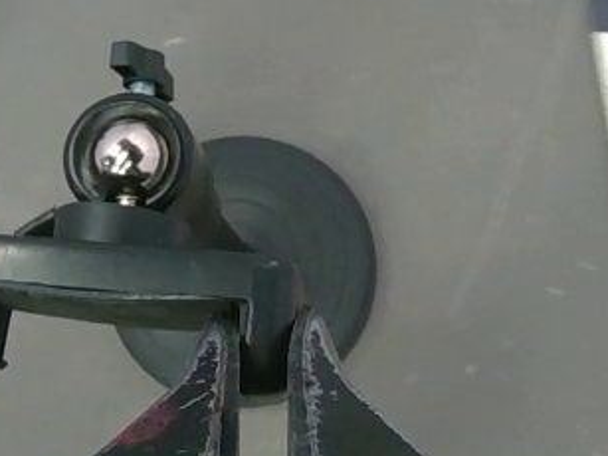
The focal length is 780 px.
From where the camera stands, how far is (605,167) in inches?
13.07

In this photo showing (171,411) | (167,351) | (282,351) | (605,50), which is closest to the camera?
(171,411)

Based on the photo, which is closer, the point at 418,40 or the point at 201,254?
the point at 201,254

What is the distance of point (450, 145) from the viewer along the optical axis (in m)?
0.338

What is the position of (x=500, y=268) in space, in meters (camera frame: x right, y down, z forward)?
(0.081, 0.017, 0.324)

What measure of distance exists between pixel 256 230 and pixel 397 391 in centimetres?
8.7

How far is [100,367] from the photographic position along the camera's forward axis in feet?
1.062

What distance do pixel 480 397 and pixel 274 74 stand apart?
16.6 cm

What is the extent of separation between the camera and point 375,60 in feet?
1.148

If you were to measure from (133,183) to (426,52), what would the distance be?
0.738 ft

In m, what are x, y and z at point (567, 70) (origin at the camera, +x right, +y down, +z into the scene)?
(0.116, -0.069, 0.344)

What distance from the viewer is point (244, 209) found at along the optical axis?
0.327m

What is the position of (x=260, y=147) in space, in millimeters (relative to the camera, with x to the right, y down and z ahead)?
(-19, -35, 337)

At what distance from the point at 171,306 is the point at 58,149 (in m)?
0.229

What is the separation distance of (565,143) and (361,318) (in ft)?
0.383

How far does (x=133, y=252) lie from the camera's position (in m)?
0.142

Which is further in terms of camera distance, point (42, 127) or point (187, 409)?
point (42, 127)

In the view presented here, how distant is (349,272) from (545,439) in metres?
0.101

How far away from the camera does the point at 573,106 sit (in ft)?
1.114

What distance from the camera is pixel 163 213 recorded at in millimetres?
155

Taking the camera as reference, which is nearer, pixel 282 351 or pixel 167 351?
pixel 282 351

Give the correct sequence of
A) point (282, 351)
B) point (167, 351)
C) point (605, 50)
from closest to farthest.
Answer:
point (282, 351)
point (167, 351)
point (605, 50)

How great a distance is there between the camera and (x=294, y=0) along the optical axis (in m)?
0.359
